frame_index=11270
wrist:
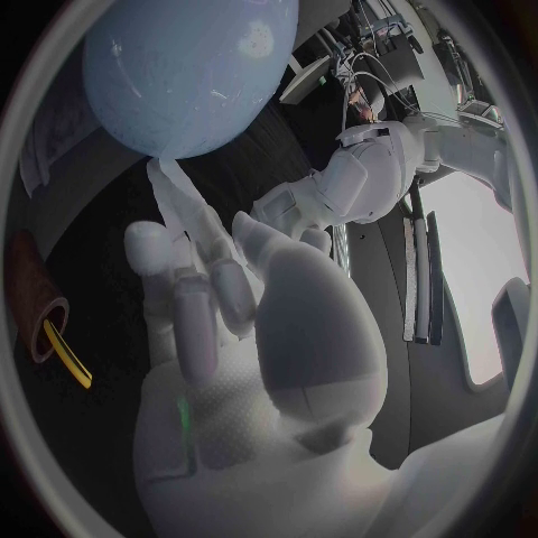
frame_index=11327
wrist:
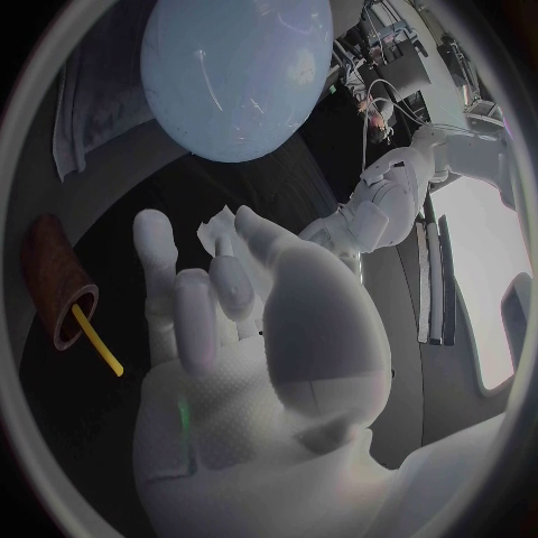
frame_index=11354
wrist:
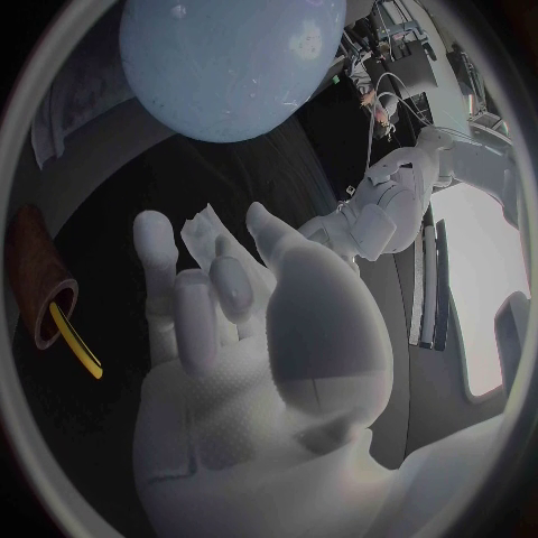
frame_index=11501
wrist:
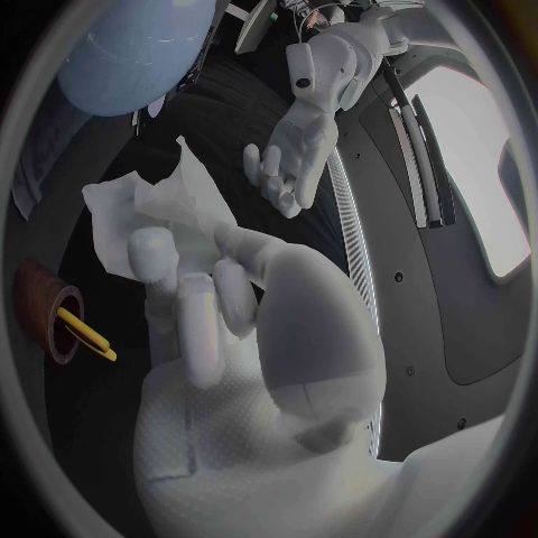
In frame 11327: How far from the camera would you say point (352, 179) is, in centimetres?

230.6 centimeters

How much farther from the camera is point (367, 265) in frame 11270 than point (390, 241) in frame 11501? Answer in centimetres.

46.4 centimeters

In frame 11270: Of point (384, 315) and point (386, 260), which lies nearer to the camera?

point (384, 315)

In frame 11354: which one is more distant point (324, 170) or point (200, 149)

point (324, 170)

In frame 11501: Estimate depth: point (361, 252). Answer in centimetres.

138.5 centimeters

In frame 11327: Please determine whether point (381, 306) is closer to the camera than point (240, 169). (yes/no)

no

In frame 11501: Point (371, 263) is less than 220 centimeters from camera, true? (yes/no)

yes

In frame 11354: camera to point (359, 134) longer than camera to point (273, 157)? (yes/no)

yes

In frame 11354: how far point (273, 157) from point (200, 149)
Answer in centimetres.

69.9 centimeters

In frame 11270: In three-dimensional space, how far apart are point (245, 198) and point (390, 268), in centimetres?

162.5 centimeters

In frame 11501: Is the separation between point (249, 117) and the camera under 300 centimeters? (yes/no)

yes

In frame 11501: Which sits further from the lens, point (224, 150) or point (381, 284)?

point (381, 284)

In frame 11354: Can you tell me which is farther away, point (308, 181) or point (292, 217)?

point (308, 181)

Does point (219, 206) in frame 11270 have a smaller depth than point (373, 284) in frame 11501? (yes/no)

yes

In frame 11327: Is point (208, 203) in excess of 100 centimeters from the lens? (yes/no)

no

